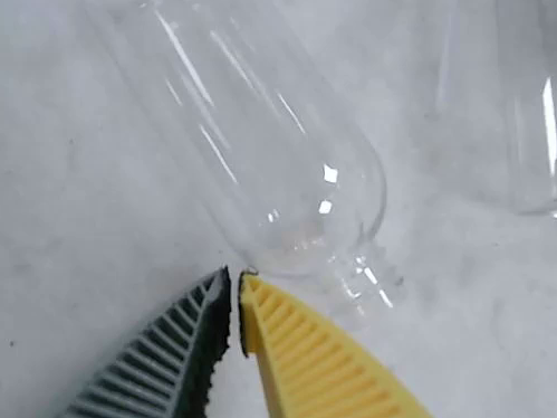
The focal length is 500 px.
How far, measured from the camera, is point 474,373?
16.7 centimetres

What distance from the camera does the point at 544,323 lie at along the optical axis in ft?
0.558

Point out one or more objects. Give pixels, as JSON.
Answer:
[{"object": "clear bottle", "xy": [242, 117]}]

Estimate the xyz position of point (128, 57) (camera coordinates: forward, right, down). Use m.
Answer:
(0.172, -0.052, -0.052)

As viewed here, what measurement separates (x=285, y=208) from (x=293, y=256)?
16 mm

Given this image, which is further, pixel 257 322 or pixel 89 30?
pixel 89 30

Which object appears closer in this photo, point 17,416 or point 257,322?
point 257,322

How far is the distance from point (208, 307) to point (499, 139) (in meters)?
0.122

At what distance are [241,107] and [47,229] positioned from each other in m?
0.076

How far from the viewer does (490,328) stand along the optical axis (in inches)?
6.68

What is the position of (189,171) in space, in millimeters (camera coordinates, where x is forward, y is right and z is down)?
(168, -30, -13)

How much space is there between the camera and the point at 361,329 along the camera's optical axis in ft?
0.554

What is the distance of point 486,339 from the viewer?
169 mm

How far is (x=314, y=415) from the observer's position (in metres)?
0.088

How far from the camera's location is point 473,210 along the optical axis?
175mm

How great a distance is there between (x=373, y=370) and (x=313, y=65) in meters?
0.114

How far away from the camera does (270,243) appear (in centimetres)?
16.6
